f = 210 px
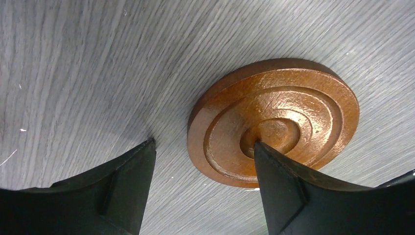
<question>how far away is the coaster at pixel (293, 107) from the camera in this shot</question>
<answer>12.3 cm</answer>
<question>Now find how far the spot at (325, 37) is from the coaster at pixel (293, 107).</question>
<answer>4.0 cm</answer>
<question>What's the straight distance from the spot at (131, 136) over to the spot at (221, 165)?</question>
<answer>6.6 cm</answer>
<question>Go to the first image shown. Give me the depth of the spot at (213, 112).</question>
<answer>12.1 cm</answer>
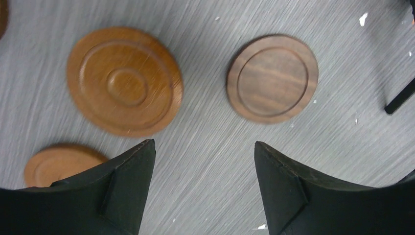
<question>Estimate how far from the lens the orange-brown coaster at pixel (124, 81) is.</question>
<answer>20.2 cm</answer>
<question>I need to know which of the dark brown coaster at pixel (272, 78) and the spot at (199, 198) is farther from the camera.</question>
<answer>the spot at (199, 198)</answer>
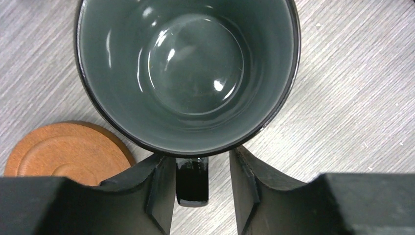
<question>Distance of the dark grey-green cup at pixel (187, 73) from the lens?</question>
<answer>16.0 cm</answer>
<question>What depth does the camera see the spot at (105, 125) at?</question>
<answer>18.3 cm</answer>
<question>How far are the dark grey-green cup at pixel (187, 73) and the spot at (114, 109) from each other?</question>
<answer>8.1 cm</answer>
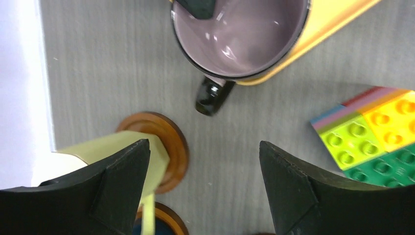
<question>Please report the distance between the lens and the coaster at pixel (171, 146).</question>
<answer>25.8 cm</answer>
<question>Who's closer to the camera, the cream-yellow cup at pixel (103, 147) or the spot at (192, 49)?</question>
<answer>the spot at (192, 49)</answer>
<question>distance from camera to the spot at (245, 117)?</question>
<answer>23.4 cm</answer>
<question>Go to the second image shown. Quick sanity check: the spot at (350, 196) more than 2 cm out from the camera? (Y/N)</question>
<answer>Y</answer>
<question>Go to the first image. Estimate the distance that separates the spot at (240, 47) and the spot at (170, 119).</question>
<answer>6.2 cm</answer>
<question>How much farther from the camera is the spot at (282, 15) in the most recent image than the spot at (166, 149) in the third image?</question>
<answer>11.2 cm</answer>
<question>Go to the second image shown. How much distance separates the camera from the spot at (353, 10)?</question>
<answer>18.5 cm</answer>
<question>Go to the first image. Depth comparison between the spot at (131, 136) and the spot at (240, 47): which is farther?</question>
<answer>the spot at (131, 136)</answer>
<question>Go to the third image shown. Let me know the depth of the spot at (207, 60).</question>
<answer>15.9 cm</answer>
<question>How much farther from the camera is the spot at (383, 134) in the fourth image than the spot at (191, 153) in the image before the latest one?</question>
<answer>5.9 cm</answer>
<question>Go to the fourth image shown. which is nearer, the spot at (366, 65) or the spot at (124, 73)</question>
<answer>the spot at (366, 65)</answer>
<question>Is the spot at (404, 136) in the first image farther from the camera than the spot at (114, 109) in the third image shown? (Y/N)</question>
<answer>Y</answer>
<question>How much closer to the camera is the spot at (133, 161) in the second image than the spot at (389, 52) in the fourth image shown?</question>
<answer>7.6 cm</answer>
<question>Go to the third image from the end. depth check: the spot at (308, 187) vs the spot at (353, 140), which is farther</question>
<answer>the spot at (353, 140)</answer>
